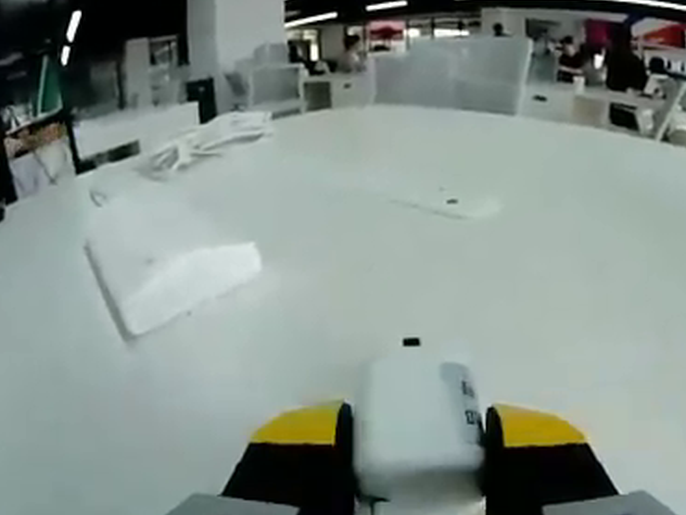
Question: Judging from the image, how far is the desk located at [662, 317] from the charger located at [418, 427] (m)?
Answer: Roughly 0.163 m in a straight line.

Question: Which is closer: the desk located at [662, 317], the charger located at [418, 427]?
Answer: Closer: the charger

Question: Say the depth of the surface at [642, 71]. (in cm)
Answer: It's 197.6 cm away.

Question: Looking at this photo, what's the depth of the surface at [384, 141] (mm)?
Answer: The camera is 586 mm from the surface at [384, 141].

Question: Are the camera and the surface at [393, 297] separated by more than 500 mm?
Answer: nope

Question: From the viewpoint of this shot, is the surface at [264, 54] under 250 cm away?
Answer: nope

